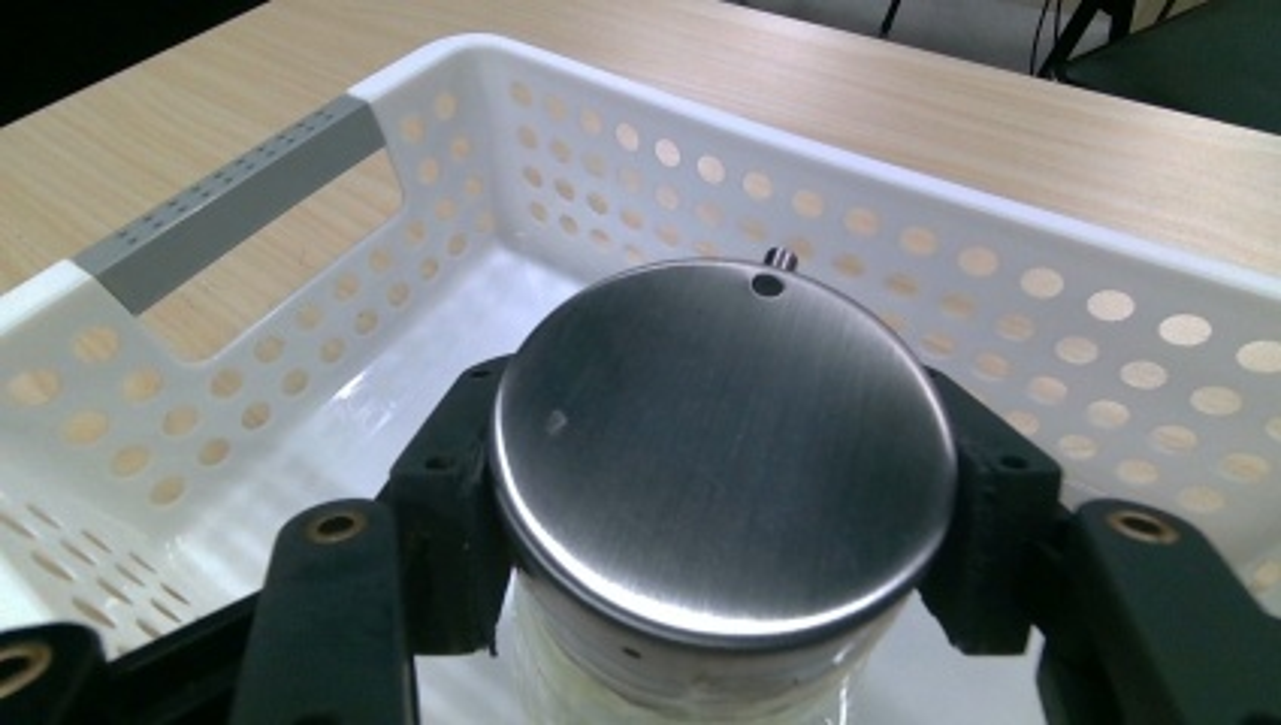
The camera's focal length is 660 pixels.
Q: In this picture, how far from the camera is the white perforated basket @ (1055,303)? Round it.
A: 15 cm.
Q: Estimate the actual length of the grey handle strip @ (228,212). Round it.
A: 8 cm.
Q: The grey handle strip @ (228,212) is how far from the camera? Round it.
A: 16 cm.
